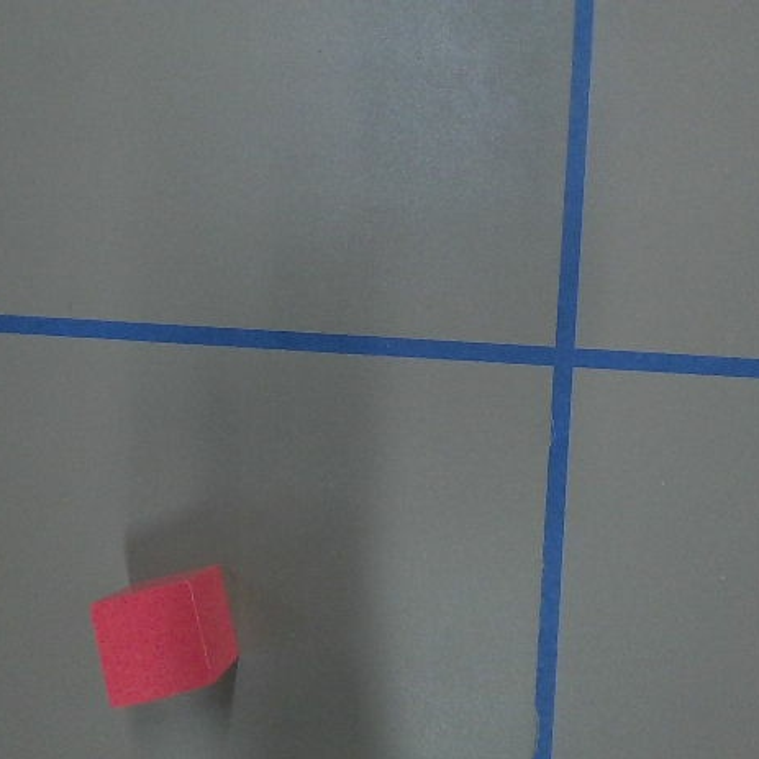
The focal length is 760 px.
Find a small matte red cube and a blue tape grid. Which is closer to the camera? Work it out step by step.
Small matte red cube: pixel (164, 631), depth ≈ 35.2 cm
Blue tape grid: pixel (564, 356), depth ≈ 40.1 cm
Compare the depths: 35.2 < 40.1
Answer: small matte red cube
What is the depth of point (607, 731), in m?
0.391
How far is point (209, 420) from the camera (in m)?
0.410
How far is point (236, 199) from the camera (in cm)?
41.4
